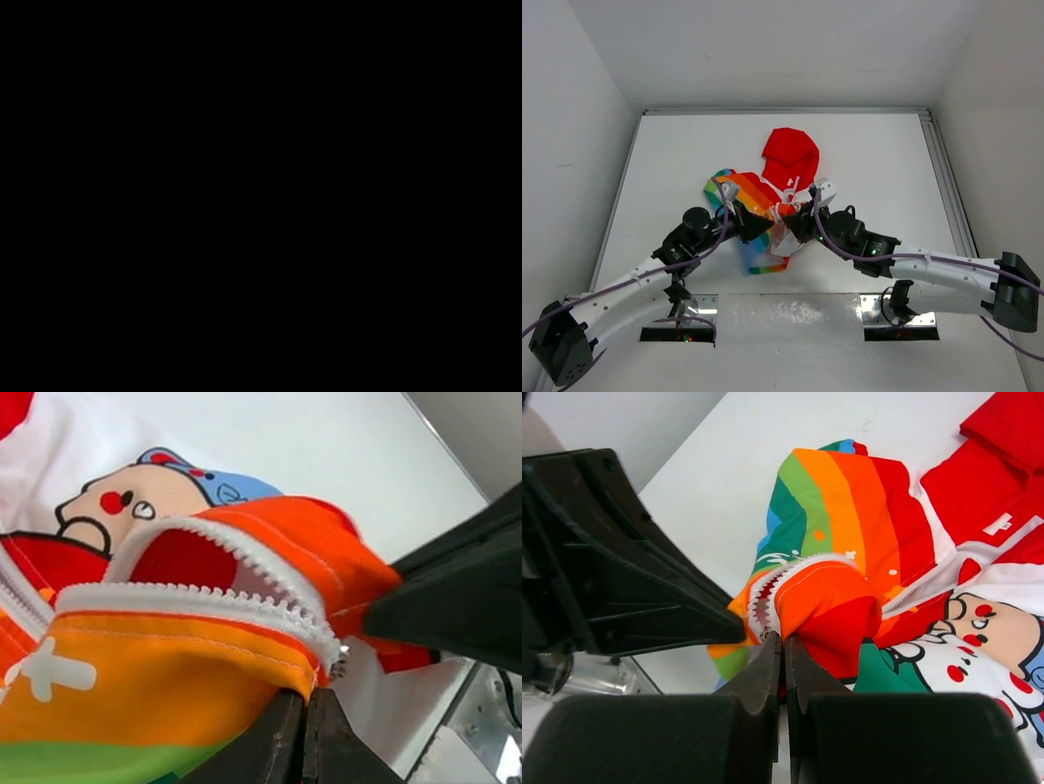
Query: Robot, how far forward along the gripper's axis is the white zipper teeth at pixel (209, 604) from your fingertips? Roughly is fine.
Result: 1 cm
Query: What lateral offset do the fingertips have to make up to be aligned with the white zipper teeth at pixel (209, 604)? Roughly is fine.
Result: Left: 2 cm
